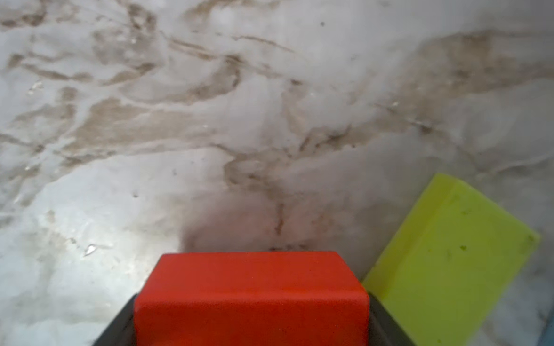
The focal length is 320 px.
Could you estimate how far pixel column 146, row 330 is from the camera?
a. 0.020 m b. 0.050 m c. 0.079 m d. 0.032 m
c. 0.079 m
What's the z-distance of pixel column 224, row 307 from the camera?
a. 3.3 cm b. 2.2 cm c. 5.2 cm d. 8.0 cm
d. 8.0 cm
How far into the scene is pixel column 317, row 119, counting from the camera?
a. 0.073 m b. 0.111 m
b. 0.111 m
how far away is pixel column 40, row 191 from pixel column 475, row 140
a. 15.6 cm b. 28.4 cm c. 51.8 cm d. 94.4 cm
a. 15.6 cm
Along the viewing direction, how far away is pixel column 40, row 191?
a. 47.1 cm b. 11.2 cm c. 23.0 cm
b. 11.2 cm
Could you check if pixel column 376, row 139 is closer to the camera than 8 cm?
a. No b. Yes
a. No
